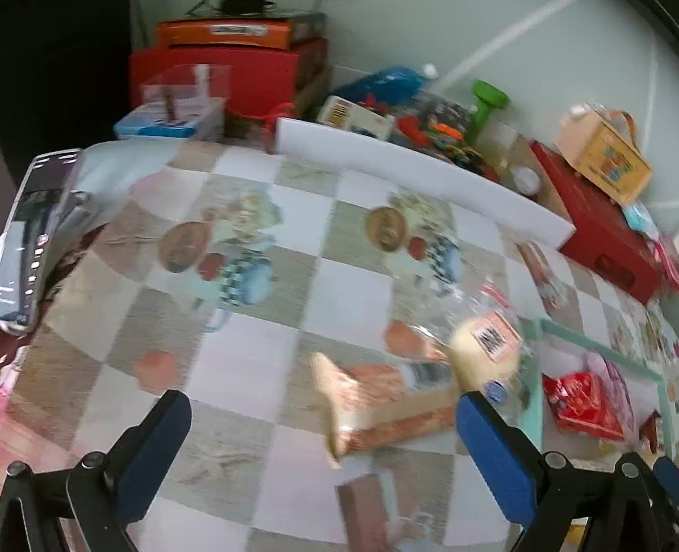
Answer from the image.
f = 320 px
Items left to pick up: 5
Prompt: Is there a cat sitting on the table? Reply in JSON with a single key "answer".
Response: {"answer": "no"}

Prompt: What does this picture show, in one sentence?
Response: It shows a gripper's view of a table with a checked cloth, some packaged food, and assorted boxes and clutter along the back.

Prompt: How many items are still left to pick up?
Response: 5 items

Prompt: Find the distance between the point at 359,457 and the camera. A rough figure will do.
Response: about 0.17 m

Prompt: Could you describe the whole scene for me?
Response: A table covered with a checked, food-patterned cloth holds a few wrapped packages and a pale green-edged tray with snacks in it. Behind a long white strip at the back there is a jumble of colourful items and some red boxes against a pale wall. Dark gripper fingers reach in from the bottom of the view.

Prompt: From this vantage point, how far off is the white foam strip at pixel 425,177? A rough figure will do.
Response: about 0.34 m

Prompt: I'd like to know which is nearer the camera: the orange biscuit packet at pixel 389,403 or the checked tablecloth at pixel 272,239.
Response: the orange biscuit packet

